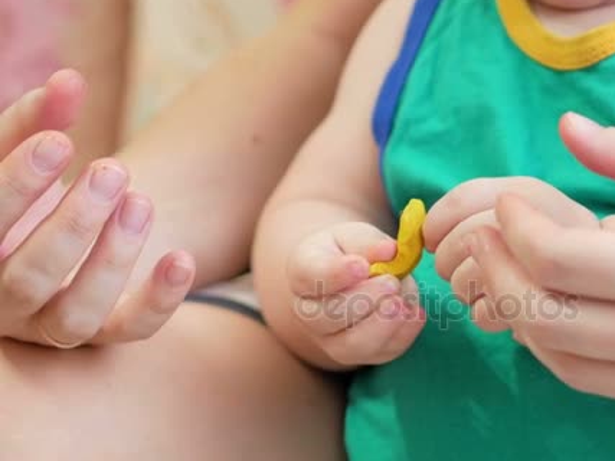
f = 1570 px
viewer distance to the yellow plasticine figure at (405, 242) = 55.8cm
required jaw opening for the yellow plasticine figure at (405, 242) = 1.0cm
